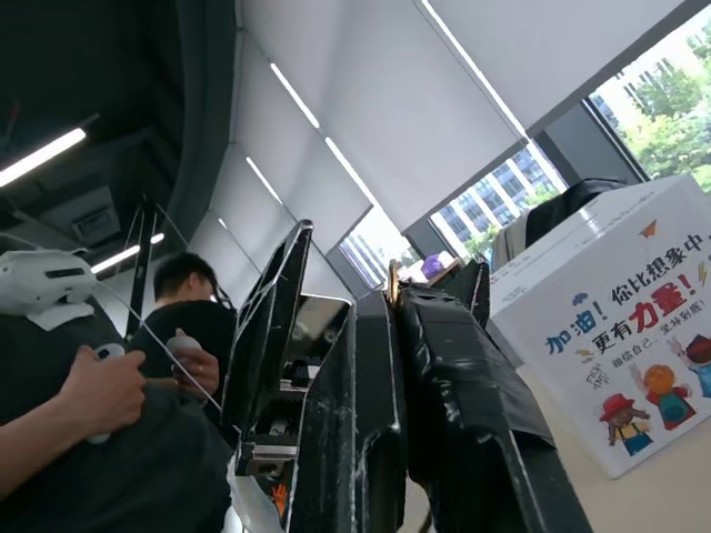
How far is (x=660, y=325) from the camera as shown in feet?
0.983

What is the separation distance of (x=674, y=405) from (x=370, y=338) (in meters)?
0.334

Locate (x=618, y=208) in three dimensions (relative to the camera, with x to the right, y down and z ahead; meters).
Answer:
(0.212, -0.045, 0.342)

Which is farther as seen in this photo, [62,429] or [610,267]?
[62,429]

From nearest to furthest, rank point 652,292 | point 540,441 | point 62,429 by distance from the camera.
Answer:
point 540,441
point 652,292
point 62,429

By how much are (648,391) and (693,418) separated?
0.121 ft

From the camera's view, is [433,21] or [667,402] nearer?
[667,402]

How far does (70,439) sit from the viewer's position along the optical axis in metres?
0.547

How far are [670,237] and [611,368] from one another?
99 mm

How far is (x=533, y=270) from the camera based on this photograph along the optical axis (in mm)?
346

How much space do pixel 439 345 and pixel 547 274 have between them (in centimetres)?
28.0

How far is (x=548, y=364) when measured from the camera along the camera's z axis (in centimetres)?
30.8

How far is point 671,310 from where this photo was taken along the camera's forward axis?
298mm

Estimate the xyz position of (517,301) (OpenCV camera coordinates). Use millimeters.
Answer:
(118, 25, 307)

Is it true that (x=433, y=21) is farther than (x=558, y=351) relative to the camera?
Yes

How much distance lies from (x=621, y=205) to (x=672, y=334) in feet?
0.342

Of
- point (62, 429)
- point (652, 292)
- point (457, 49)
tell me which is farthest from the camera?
point (457, 49)

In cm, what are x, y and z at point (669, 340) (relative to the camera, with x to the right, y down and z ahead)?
(22.2, 5.2, 30.0)

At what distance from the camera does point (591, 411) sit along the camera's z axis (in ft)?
0.996

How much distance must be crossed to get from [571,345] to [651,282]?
6.9cm

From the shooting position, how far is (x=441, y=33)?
1520 mm

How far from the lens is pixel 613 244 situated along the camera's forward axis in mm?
304

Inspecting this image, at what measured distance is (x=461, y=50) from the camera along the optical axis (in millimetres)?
1495
